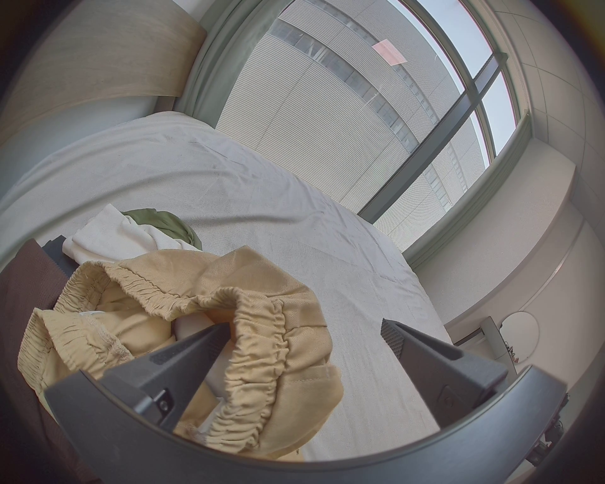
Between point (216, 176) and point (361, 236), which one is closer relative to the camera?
point (216, 176)

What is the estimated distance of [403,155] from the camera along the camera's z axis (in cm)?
113.5

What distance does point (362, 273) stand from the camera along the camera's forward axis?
55.5 centimetres

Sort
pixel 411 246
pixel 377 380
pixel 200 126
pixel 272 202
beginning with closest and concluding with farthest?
pixel 377 380
pixel 272 202
pixel 200 126
pixel 411 246

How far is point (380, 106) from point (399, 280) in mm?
1164

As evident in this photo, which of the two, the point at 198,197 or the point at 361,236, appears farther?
the point at 361,236

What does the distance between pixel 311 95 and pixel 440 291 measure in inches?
87.47

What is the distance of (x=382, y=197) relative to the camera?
4.263 ft

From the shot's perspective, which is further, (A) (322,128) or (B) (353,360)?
(A) (322,128)

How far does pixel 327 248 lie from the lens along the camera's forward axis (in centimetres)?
52.9

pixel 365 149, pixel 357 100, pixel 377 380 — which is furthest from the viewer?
pixel 365 149

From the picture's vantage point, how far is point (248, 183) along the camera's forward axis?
51.3 centimetres

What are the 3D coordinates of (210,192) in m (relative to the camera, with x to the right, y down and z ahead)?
(-0.226, -0.122, 0.358)

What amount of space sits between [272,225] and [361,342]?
1.182 feet

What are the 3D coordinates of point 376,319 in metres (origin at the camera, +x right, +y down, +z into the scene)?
(0.210, 0.218, 0.415)

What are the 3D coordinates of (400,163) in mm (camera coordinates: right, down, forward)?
(840, -675, 1186)

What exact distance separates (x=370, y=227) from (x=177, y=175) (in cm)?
122.4

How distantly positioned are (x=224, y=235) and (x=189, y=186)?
16.6 cm

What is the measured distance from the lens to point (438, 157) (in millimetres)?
1046

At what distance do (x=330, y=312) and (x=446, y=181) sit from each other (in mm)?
1759

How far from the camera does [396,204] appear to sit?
1.314m

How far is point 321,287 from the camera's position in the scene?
0.375 meters

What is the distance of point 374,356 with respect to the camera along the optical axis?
0.310 m
